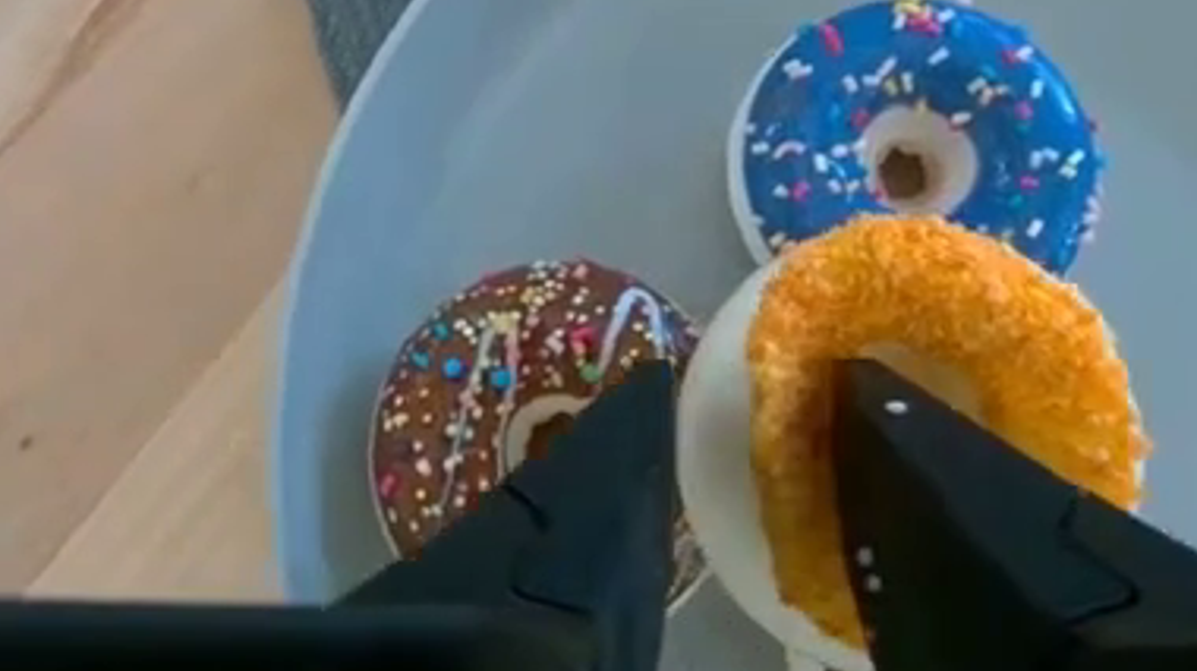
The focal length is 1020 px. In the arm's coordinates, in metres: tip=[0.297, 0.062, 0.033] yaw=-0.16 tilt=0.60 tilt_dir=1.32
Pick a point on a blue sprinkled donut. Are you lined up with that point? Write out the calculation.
Blue sprinkled donut: pixel (915, 127)
Spot straight below the gripper: (726, 409)
Error right in the image ≈ 0.027 m
Error up in the image ≈ 0.037 m
Image right, in the arm's axes = (cos(yaw), sin(yaw)) = (cos(-0.16), sin(-0.16)) = (0.987, -0.159)
Image up, in the arm's axes = (-sin(yaw), cos(yaw)) = (0.159, 0.987)
Move = error right × image right + error up × image up = 0.027 × (0.987, -0.159) + 0.037 × (0.159, 0.987) = (0.033, 0.032) m
New position = tip + move = (0.297, 0.062) + (0.033, 0.032) = (0.330, 0.094) m
Distance to move = √(0.033² + 0.032²) = 0.046 m
Lined up (within 0.02 m)? 0.046 ≥ 0.02, so no
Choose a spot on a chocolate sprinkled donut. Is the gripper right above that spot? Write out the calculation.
Chocolate sprinkled donut: pixel (499, 395)
Spot straight below the gripper: (726, 409)
Error right in the image ≈ -0.025 m
Error up in the image ≈ 0.003 m
Image right, in the arm's axes = (cos(yaw), sin(yaw)) = (cos(-0.16), sin(-0.16)) = (0.987, -0.159)
Image up, in the arm's axes = (-sin(yaw), cos(yaw)) = (0.159, 0.987)
Move = error right × image right + error up × image up = -0.025 × (0.987, -0.159) + 0.003 × (0.159, 0.987) = (-0.024, 0.007) m
New position = tip + move = (0.297, 0.062) + (-0.024, 0.007) = (0.273, 0.069) m
Distance to move = √((-0.024)² + 0.007²) = 0.025 m
Lined up (within 0.02 m)? 0.025 ≥ 0.02, so no
